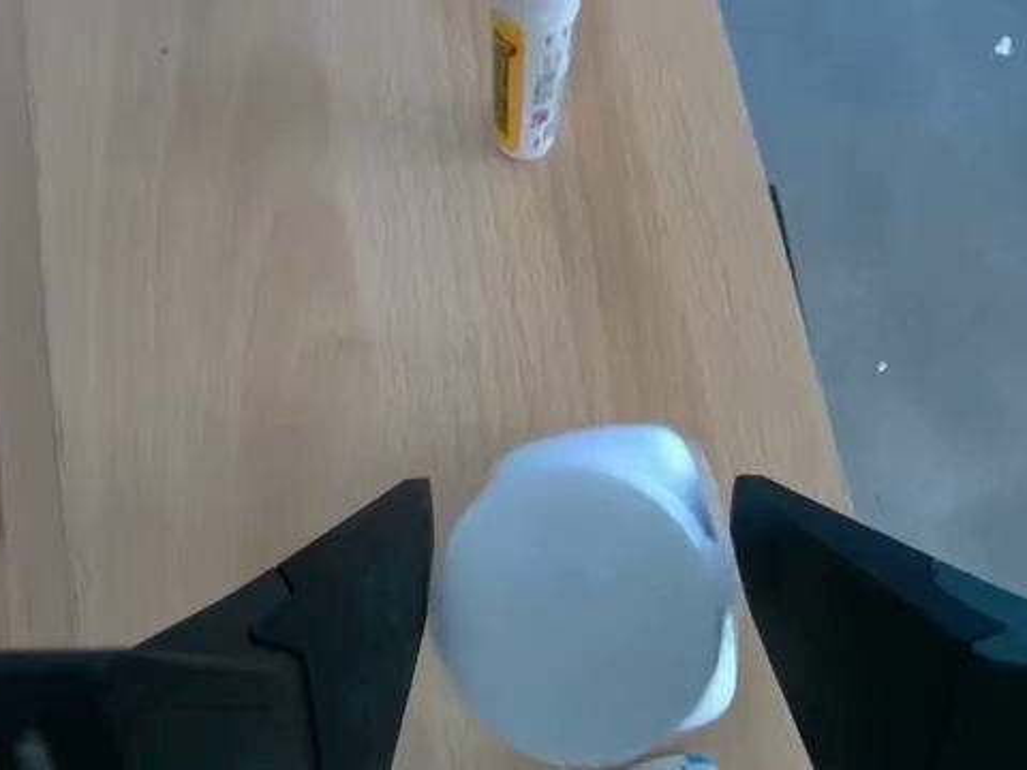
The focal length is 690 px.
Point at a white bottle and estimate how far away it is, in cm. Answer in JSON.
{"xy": [525, 41], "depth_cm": 13.8}
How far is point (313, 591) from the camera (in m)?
0.068
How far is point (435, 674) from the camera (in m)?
0.169
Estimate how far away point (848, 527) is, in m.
0.085
